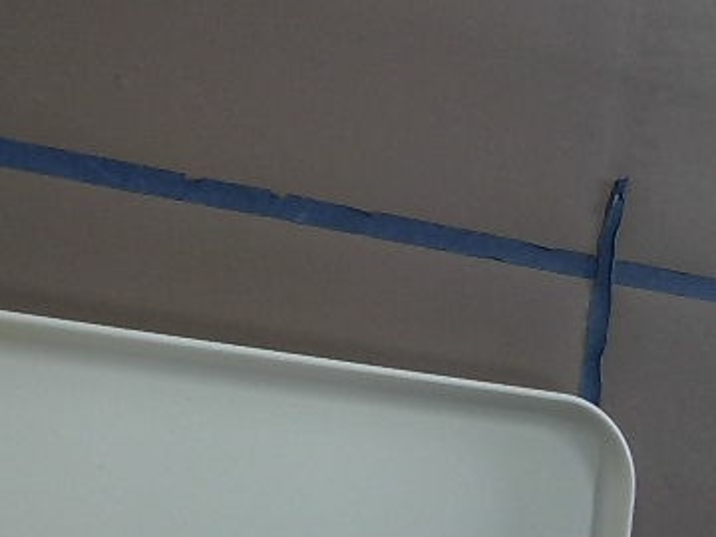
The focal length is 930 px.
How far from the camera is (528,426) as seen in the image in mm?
349

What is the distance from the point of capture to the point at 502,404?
1.135 feet

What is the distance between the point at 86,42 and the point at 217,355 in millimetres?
117

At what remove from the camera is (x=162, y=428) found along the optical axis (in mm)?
319

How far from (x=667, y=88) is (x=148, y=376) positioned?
9.42 inches

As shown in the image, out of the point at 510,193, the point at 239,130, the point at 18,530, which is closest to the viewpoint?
the point at 18,530

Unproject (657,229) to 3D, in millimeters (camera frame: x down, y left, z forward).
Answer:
(-16, -124, 376)

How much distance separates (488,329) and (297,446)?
0.085m

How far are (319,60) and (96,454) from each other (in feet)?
0.527

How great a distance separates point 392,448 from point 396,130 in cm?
11.9

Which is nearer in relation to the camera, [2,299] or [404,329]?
[2,299]

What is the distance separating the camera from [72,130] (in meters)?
0.323

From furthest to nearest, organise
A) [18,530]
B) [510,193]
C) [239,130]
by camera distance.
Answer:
1. [510,193]
2. [239,130]
3. [18,530]

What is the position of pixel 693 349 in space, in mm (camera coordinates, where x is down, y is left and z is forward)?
(33, -138, 374)

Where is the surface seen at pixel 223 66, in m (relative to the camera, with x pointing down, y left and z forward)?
(-0.073, 0.048, 0.338)

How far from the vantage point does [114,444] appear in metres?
0.315

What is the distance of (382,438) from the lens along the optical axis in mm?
337

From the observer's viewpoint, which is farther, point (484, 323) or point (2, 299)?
point (484, 323)

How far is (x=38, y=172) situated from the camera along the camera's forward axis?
1.047ft

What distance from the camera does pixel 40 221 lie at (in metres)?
0.318

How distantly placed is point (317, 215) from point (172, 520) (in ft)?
0.386

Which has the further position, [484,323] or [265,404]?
[484,323]

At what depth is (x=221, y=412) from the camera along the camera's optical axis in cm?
32.4
